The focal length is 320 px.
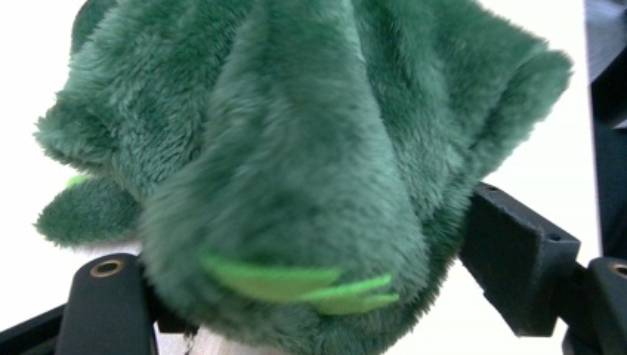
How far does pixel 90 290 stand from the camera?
0.062 metres

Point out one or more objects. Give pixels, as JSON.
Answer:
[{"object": "plush", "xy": [296, 148]}]

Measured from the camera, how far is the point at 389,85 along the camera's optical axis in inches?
3.07

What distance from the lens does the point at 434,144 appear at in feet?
0.255

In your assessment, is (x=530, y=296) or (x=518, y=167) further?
(x=518, y=167)

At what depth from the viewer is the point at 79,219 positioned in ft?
0.314

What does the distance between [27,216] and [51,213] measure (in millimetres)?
18

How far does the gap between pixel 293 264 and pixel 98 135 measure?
5.8 cm

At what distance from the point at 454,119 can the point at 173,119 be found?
0.226ft

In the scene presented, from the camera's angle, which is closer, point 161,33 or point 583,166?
point 161,33

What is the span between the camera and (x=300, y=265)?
6.3 centimetres

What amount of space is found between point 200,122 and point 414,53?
0.179ft

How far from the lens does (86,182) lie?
0.099 m

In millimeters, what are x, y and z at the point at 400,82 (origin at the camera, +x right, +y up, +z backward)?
(21, 23, -78)

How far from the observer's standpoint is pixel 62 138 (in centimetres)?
7.7

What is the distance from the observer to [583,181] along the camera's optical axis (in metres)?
0.151

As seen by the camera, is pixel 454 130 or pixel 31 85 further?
pixel 31 85

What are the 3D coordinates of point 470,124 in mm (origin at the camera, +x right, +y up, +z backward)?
(39, 13, -79)
